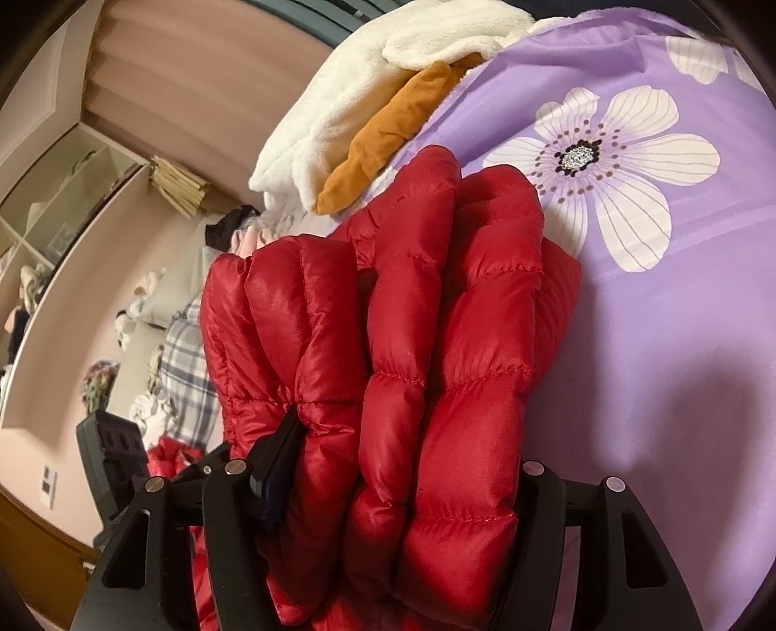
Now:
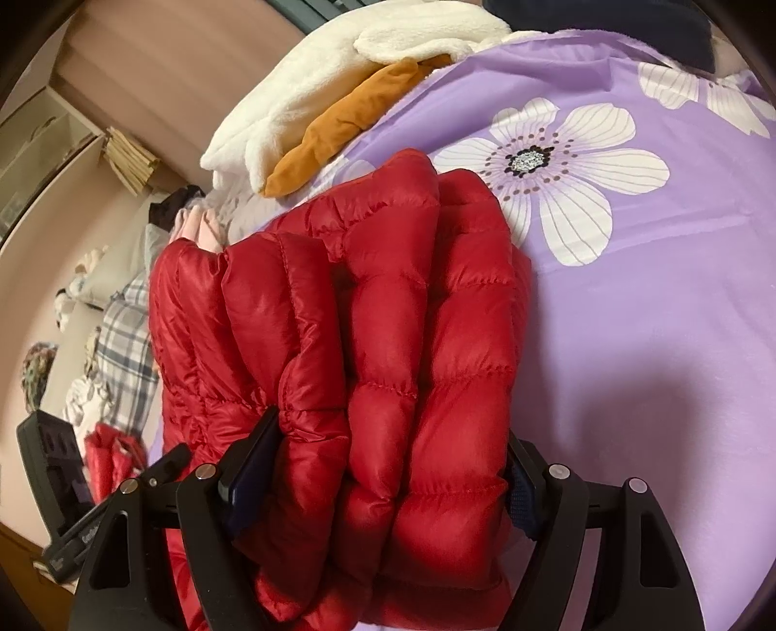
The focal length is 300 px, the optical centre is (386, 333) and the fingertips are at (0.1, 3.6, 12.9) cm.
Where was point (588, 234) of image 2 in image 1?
[648, 235]
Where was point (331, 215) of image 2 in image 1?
[367, 222]
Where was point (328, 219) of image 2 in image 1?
[365, 227]
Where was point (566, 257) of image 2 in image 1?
[627, 262]
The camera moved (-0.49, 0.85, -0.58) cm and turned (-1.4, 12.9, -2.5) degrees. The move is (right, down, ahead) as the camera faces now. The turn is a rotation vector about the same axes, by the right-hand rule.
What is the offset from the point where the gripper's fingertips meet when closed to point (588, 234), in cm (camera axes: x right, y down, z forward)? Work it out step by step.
Match in image 1: (648, 235)
Lens distortion: too large to triangulate
Estimated depth ≈ 14.5 cm
Right of the camera ≈ 12.3 cm
Down from the camera ≈ -6.0 cm
Offset = (right, down, depth) − fingertips = (12.3, -6.0, 14.5) − (0.1, 3.6, 12.9) = (12.2, -9.6, 1.6) cm
Is that point where the fingertips would close? no
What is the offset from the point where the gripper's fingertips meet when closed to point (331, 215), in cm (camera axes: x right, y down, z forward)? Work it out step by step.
Match in image 1: (367, 222)
Lens distortion: too large to triangulate
Estimated depth ≈ 13.4 cm
Right of the camera ≈ -2.7 cm
Down from the camera ≈ -5.7 cm
Offset = (right, down, depth) − fingertips = (-2.7, -5.7, 13.4) − (0.1, 3.6, 12.9) = (-2.8, -9.3, 0.5) cm
Is that point where the fingertips would close? no
